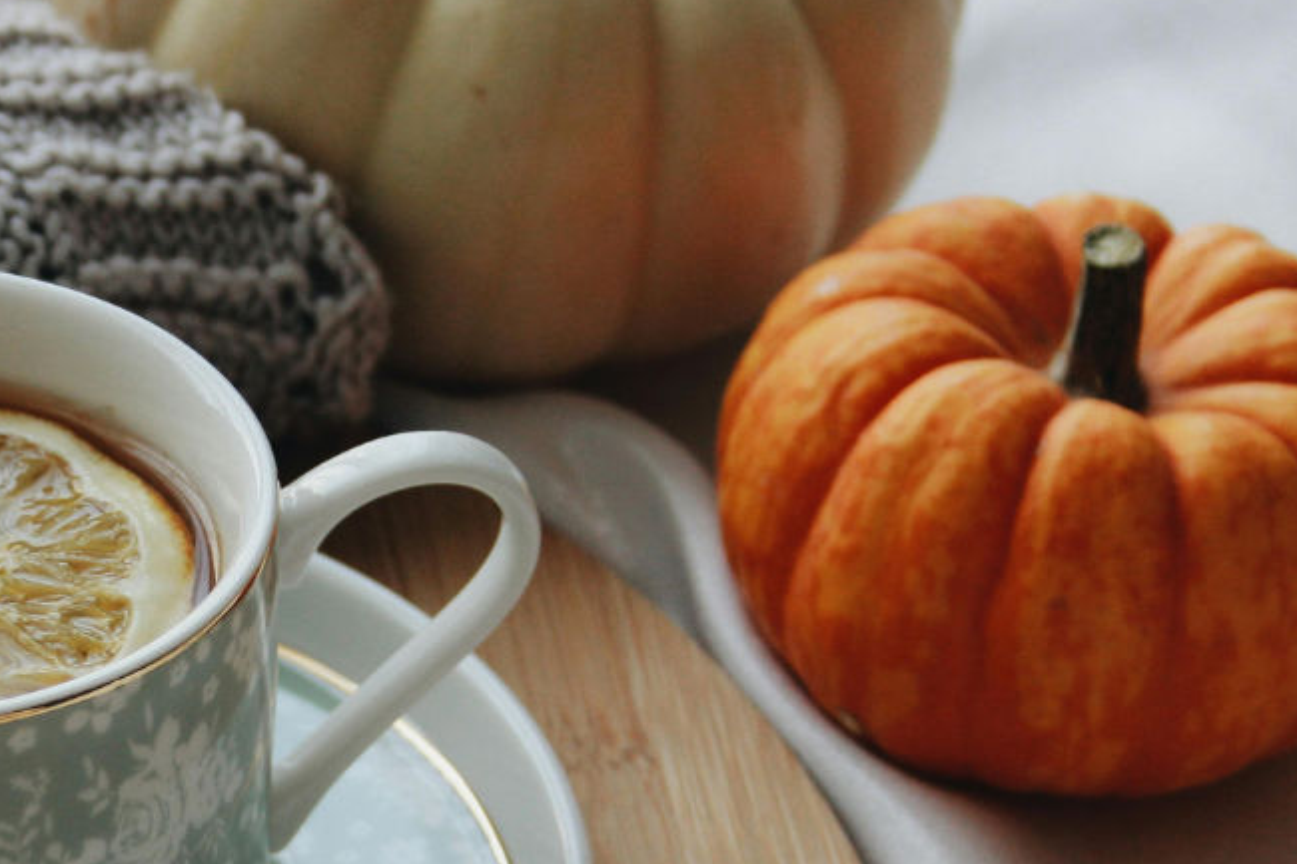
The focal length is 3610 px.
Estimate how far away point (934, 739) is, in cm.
42.5
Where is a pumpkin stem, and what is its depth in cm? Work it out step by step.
Location: (1108, 320)
Opposite edges: (1098, 400), (1116, 224)
Apparent size = √((1116 − 1098)² + (400 − 224)²) = 177 px
True size ≈ 2.1 cm
Depth = focal length × true size ÷ apparent size = 3610 × 2.1 ÷ 177 = 42.8 cm
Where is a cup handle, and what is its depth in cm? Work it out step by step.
Location: (439, 629)
Opposite edges: (282, 845), (463, 433)
Apparent size = √((463 − 282)² + (845 − 433)²) = 450 px
True size ≈ 4.6 cm
Depth = focal length × true size ÷ apparent size = 3610 × 4.6 ÷ 450 = 36.9 cm
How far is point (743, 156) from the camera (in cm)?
45.8
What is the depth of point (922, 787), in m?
0.429
